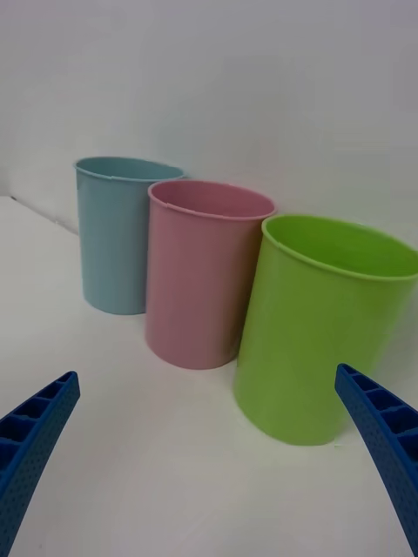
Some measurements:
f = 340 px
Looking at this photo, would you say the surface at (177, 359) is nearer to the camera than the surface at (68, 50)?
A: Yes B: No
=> A
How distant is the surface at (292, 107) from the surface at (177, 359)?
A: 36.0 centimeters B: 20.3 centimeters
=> A
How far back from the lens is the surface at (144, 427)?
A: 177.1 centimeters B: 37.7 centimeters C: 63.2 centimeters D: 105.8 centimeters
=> B
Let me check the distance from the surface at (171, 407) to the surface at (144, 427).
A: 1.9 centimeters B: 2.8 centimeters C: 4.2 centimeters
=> C
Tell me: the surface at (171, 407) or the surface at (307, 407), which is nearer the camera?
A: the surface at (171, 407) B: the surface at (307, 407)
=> B
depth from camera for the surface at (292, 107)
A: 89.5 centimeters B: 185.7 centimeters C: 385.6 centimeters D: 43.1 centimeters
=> D
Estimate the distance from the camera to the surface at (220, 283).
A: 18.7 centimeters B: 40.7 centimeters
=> B
